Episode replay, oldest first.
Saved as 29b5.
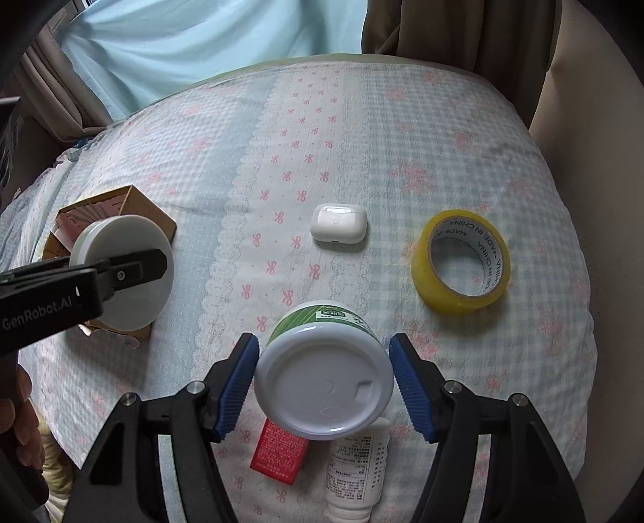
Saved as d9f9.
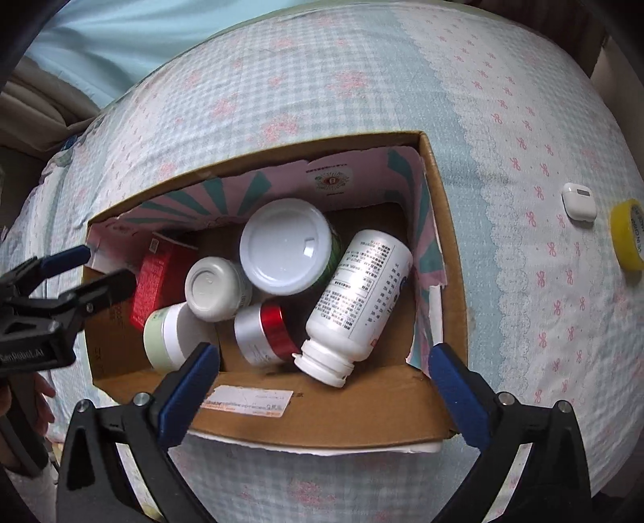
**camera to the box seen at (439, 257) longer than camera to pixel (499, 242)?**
no

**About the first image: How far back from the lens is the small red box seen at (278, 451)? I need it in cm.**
16.1 centimeters

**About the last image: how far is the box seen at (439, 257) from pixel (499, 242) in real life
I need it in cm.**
12.7 centimeters

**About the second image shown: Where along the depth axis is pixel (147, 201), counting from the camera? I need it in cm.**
15.2 centimeters

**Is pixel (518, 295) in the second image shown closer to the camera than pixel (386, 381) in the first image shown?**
no

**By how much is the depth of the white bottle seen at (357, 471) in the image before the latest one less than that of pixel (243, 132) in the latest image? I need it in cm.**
10.0 centimeters

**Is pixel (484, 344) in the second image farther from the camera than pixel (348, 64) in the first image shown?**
no

